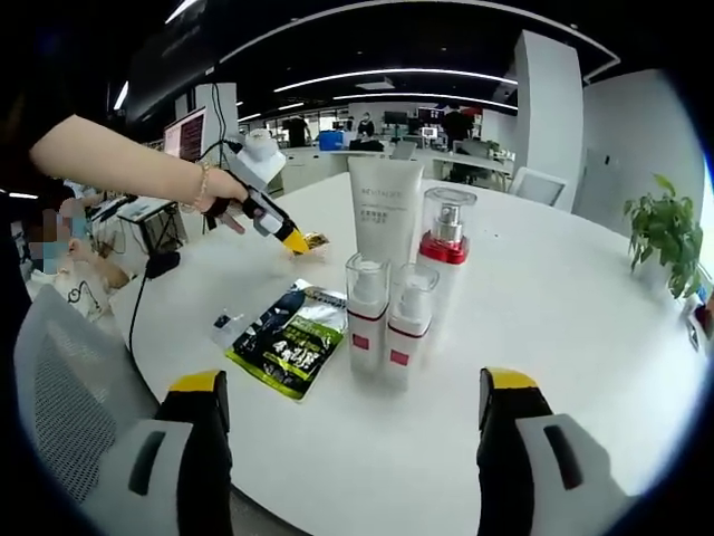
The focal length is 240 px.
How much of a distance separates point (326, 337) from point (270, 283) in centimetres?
15.5

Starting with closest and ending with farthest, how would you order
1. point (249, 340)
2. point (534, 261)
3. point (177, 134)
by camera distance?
point (249, 340)
point (534, 261)
point (177, 134)

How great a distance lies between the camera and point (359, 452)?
15.0 centimetres

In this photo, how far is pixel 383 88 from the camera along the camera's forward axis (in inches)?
178.42

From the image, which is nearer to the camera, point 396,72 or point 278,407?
point 278,407

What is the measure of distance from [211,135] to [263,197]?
4.175 meters

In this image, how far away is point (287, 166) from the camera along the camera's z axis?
2784mm

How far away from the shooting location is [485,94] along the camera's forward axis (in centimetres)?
395.5

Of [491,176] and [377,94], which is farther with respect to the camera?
[377,94]

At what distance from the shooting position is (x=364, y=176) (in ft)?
0.589

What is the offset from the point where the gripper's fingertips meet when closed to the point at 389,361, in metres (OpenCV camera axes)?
(0.019, 0.021, 0.056)

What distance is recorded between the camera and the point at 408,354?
0.168 metres

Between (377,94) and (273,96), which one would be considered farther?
(377,94)

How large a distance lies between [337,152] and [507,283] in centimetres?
257.9

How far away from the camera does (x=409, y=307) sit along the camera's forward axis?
15.1cm

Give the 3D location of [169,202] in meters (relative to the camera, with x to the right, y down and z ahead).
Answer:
(-0.506, -0.182, 0.481)

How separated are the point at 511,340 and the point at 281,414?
0.272 metres

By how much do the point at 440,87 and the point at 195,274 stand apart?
20.806 ft

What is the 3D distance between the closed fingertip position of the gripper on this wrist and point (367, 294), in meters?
0.055

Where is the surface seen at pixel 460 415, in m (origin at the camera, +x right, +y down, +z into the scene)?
(0.097, 0.134, 0.169)

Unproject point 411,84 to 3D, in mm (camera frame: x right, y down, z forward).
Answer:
(1406, -4526, 4351)

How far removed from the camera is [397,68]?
11.322 ft

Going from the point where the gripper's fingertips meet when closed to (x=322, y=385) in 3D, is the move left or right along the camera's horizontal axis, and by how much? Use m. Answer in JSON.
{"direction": "left", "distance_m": 0.041}

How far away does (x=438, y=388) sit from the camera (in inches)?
7.83

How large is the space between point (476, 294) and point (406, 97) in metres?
6.231

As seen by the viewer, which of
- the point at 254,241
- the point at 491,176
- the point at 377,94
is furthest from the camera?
the point at 377,94

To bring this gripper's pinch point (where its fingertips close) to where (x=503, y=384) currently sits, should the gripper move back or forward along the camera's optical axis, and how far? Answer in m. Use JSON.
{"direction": "back", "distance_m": 0.054}
